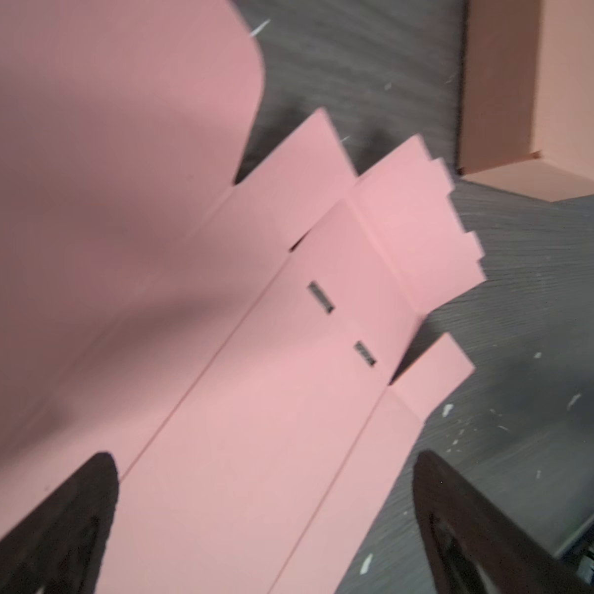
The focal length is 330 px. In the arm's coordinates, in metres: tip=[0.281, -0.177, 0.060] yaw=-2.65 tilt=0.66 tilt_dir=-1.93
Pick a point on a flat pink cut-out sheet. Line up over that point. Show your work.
Flat pink cut-out sheet: pixel (237, 411)
Spot straight below the gripper: (197, 409)
Gap right in the image ≈ 0.019 m
Gap up in the image ≈ -0.005 m
Image right, in the arm's axes = (cos(yaw), sin(yaw)) = (cos(-2.65), sin(-2.65)) = (-0.882, -0.472)
Image up, in the arm's axes = (-sin(yaw), cos(yaw)) = (0.472, -0.882)
Move = gap right · image right + gap up · image up = 0.019 · (-0.882, -0.472) + (-0.005) · (0.472, -0.882) = (-0.019, -0.005) m
New position = tip + move = (0.281, -0.177) + (-0.019, -0.005) = (0.262, -0.182) m
Distance to move = √((-0.019)² + (-0.005)²) = 0.01965 m
Lined up before moving (within 0.02 m)? 0.01965 < 0.02, so yes
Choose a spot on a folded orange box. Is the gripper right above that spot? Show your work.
Folded orange box: pixel (545, 98)
Spot straight below the gripper: (197, 409)
Gap right in the image ≈ 0.179 m
Gap up in the image ≈ 0.138 m
Image right, in the arm's axes = (cos(yaw), sin(yaw)) = (cos(-2.65), sin(-2.65)) = (-0.882, -0.472)
Image up, in the arm's axes = (-sin(yaw), cos(yaw)) = (0.472, -0.882)
Move = gap right · image right + gap up · image up = 0.179 · (-0.882, -0.472) + 0.138 · (0.472, -0.882) = (-0.093, -0.206) m
New position = tip + move = (0.281, -0.177) + (-0.093, -0.206) = (0.188, -0.383) m
Distance to move = √((-0.093)² + (-0.206)²) = 0.226 m
Lined up (within 0.02 m)? 0.226 ≥ 0.02, so no
